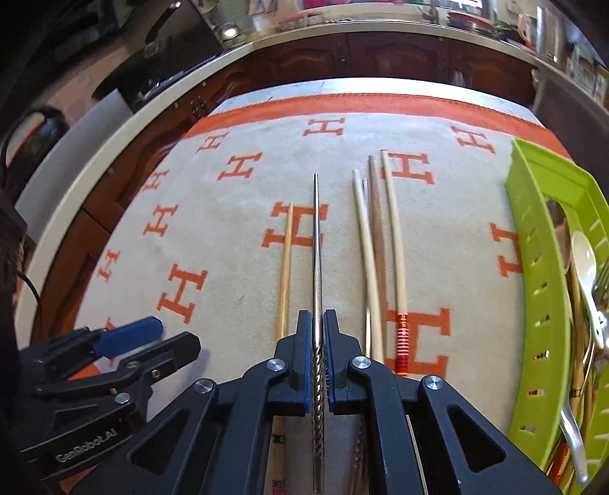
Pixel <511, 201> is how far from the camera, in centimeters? 14.2 cm.
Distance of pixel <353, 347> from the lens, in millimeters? Roughly 91 mm from the viewpoint.
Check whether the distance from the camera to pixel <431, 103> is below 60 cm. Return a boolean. true
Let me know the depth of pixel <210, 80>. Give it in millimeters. Looks like 479 mm.
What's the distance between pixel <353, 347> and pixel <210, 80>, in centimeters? Around 76.1 cm.
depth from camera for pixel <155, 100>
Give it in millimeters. The depth is 334 mm.
